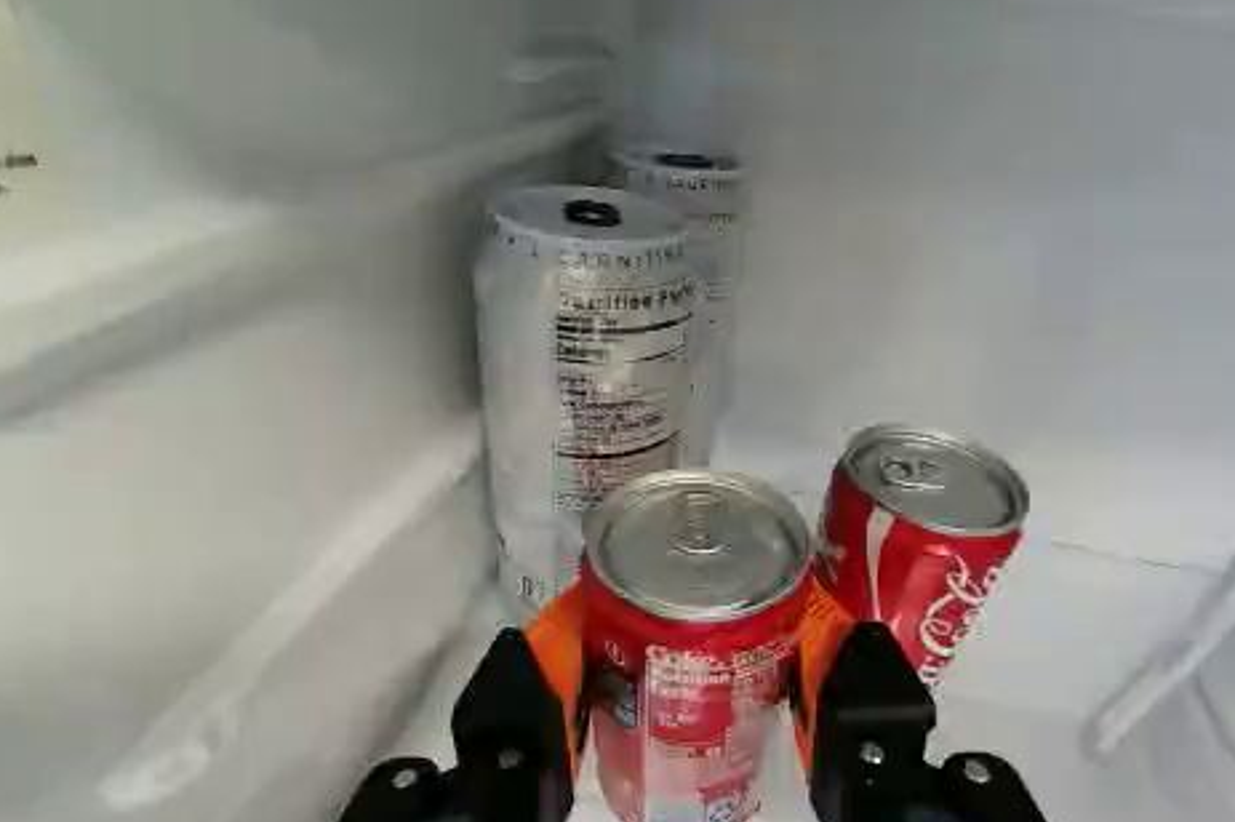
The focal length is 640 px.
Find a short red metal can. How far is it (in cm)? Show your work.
Pixel: (942, 532)
Edge pixels: (828, 493), (994, 589)
Span in pixels = √((994 − 828)² + (589 − 493)²) = 192 px
Physical span ≈ 5.4 cm
Depth = focal length × physical span ÷ span in pixels = 640 × 5.4 ÷ 192 = 18.0 cm
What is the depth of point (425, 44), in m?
0.157
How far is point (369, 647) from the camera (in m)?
0.188
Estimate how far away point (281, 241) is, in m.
0.128
